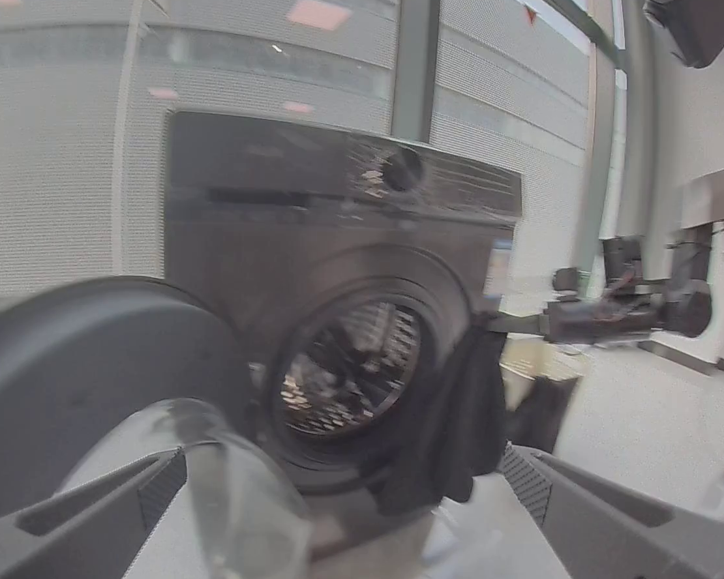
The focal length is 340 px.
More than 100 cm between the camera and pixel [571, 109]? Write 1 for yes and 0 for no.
1
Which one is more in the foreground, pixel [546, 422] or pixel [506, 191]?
Pixel [506, 191]
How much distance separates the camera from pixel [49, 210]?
69.6 cm
